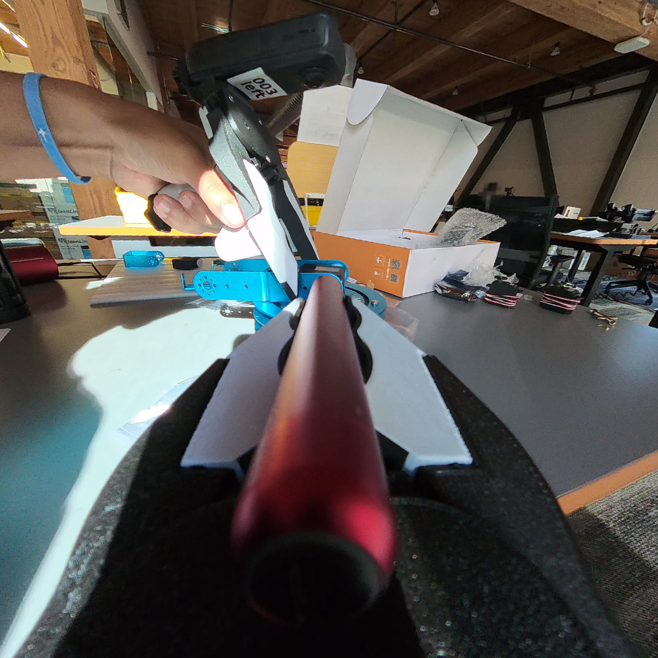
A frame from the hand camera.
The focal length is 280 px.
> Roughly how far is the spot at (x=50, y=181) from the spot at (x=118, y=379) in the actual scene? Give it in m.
around 4.427 meters
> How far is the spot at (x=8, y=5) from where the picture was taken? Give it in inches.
around 116.8 inches
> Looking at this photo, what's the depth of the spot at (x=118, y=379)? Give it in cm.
around 24.9 centimeters
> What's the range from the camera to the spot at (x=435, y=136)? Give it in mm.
around 644 millimeters
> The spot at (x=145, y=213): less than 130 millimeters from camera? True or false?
false
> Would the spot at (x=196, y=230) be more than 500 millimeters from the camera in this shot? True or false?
false
